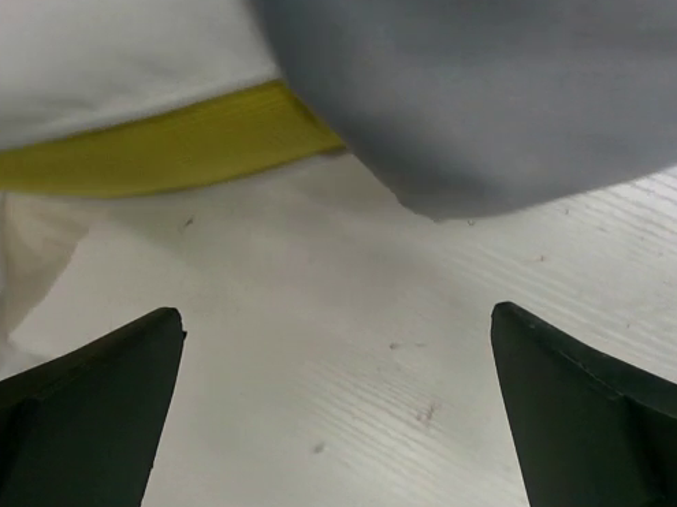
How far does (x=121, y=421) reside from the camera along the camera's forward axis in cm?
11.1

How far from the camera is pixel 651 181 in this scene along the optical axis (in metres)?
0.206

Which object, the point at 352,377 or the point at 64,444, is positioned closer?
the point at 64,444

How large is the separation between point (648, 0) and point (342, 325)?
0.170m

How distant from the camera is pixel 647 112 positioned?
0.658ft

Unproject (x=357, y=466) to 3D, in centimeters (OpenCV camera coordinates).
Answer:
(0.8, 9.4, 24.0)

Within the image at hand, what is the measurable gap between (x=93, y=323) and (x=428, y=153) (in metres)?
0.172

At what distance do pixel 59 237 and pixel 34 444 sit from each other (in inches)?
7.68

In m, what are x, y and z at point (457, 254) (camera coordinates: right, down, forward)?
(0.049, 0.000, 0.222)

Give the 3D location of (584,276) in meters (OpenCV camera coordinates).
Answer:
(0.099, 0.009, 0.214)

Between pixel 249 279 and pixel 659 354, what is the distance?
0.172 m

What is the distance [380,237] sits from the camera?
0.745 feet

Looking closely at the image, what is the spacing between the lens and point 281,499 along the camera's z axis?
249mm

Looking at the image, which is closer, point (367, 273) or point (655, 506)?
point (655, 506)

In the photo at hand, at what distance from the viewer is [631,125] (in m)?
0.202

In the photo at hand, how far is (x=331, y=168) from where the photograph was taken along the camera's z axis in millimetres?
227

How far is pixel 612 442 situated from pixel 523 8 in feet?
0.556

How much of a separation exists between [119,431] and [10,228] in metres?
0.191

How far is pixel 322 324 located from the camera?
23.6 cm

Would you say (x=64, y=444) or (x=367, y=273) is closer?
(x=64, y=444)

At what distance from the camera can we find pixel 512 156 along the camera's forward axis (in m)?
0.209
